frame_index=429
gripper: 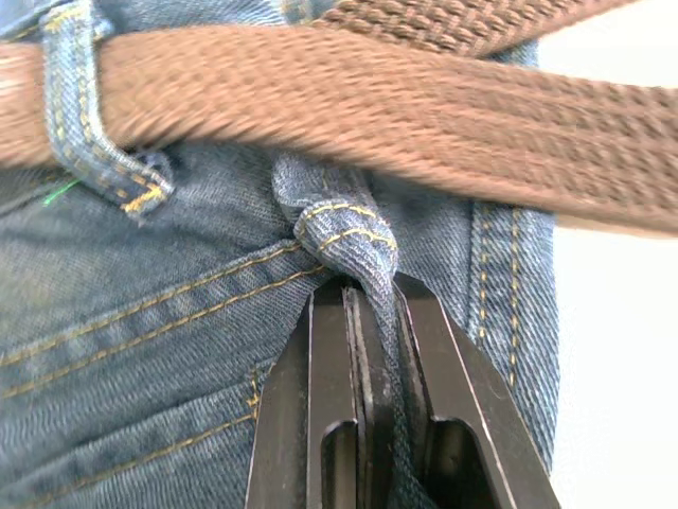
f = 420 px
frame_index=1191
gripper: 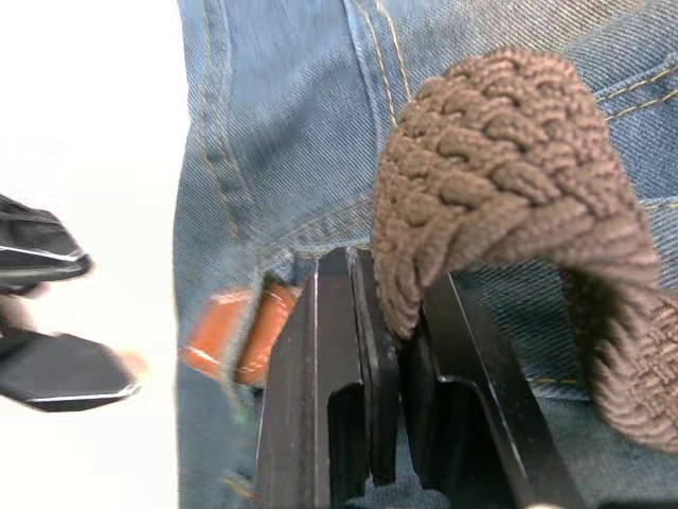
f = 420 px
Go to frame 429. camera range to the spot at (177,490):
8.4 cm
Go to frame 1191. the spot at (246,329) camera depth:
10.4 cm
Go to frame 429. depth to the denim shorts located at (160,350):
9.7 cm
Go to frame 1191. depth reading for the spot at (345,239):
11.1 cm
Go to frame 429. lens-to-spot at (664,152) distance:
8.6 cm
